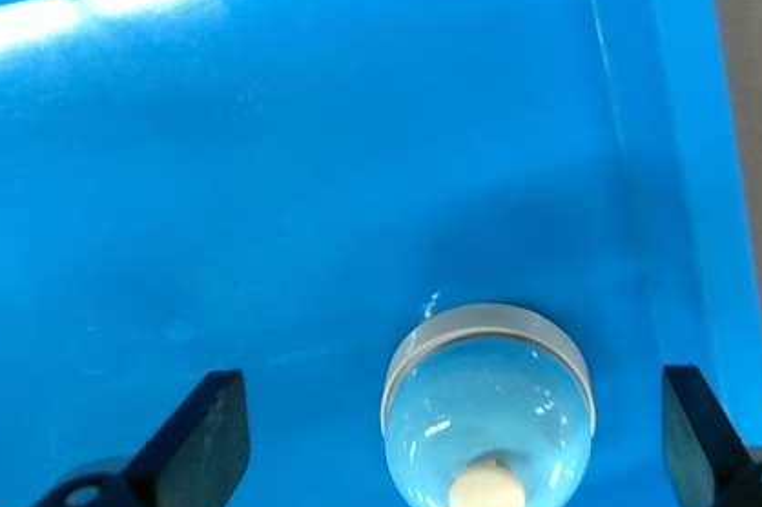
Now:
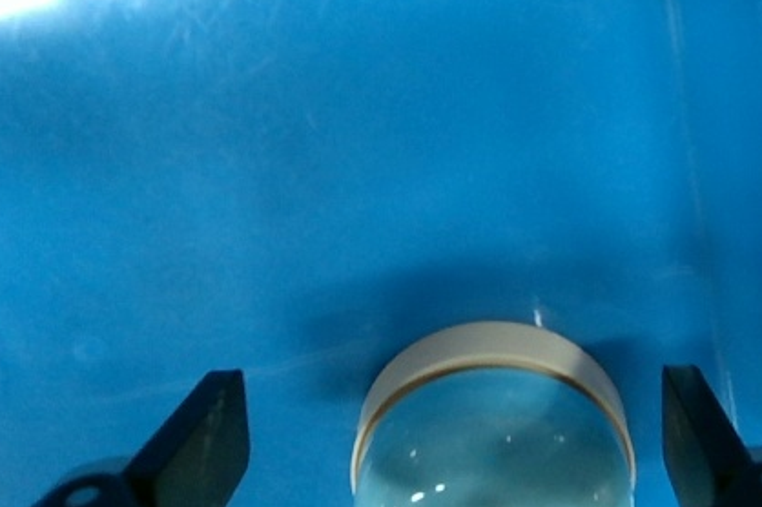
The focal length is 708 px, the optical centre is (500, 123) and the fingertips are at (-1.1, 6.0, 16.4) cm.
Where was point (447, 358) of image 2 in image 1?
[450, 331]
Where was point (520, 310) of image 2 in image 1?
[504, 294]
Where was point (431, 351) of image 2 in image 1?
[438, 326]
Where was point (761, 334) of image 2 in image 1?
[677, 300]
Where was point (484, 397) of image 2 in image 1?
[478, 358]
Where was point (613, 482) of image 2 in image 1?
[575, 420]
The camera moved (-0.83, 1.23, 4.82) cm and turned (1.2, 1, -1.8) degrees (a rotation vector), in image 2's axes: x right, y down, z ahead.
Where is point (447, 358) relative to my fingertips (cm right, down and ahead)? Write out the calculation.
Same point in image 1: (450, 331)
Lens distortion: small
With the camera's turn undone = (450, 331) rotated by (-1.2, -1, 1.8) degrees = (430, 346)
Disparity in x = 430 - 447 = -17 px
Pixels from centre = 430 - 500 = -70 px
Depth = (focal length * move right - pixels from centre * move ahead) / disparity = (708 * (-0.83) - (-70) * 4.82) / (-17) = (-587.64 - (-337.4)) / (-17) = -250.24 / (-17) = 14.7 cm
Right of the camera = (x - centre x) * depth / focal length = (447 - 500) * 14.7 / 708 = -1.1 cm
Down from the camera = (y - centre y) * depth / focal length = (358 - 123) * 14.7 / 708 = 4.9 cm
From the fingertips = (right, down, depth) - fingertips = (-1.1, 4.9, 14.7) - (-1.1, 6.0, 16.4) = (0.0, -1.1, -1.7) cm
Between the fingers? maybe
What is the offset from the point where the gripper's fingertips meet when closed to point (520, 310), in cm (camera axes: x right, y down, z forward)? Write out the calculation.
Same point in image 1: (504, 294)
Lens distortion: small
With the camera's turn undone = (504, 294) rotated by (-1.2, -1, 1.8) degrees = (486, 310)
Disparity in x = 486 - 520 = -34 px
Pixels from centre = 486 - 500 = -14 px
Depth = (focal length * move right - pixels from centre * move ahead) / disparity = (708 * (-0.83) - (-14) * 4.82) / (-34) = (-587.64 - (-67.48)) / (-34) = -520.16 / (-34) = 15.3 cm
Right of the camera = (x - centre x) * depth / focal length = (520 - 500) * 15.3 / 708 = 0.4 cm
Down from the camera = (y - centre y) * depth / focal length = (310 - 123) * 15.3 / 708 = 4.0 cm
From the fingertips = (right, down, depth) - fingertips = (0.4, 4.0, 15.3) - (-1.1, 6.0, 16.4) = (1.5, -2.0, -1.1) cm
Between the fingers? no
